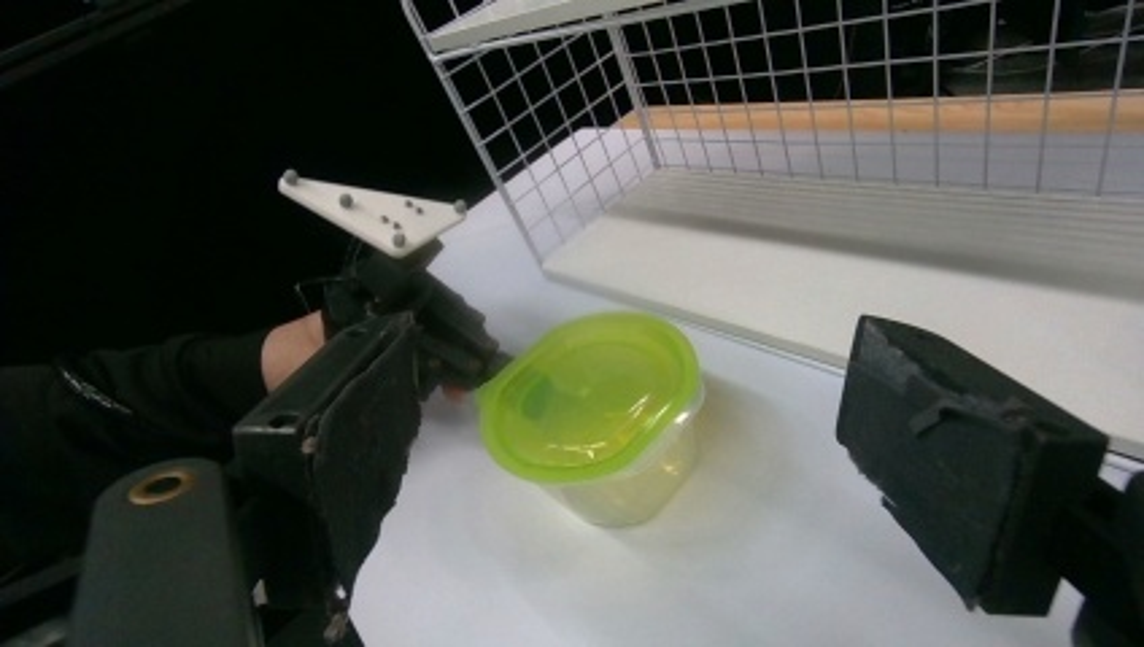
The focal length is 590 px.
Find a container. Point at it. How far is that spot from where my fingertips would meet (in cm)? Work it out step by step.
Where the fingertips would meet: at (617, 357), depth ~ 11.2 cm
Container: at (594, 392), depth ~ 28.5 cm
Ahead = object depth - fingertip depth = 28.5 - 11.2 = 17.3 cm
Right of the fingertips ~ 0.3 cm
Down from the fingertips ~ 2.7 cm
Distance = sqrt(ahead**2 + right**2 + down**2) = sqrt(17.3**2 + 0.3**2 + 2.7**2) = 17.5 cm
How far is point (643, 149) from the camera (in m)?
0.585
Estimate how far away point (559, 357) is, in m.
0.302
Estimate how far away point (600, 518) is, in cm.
27.9
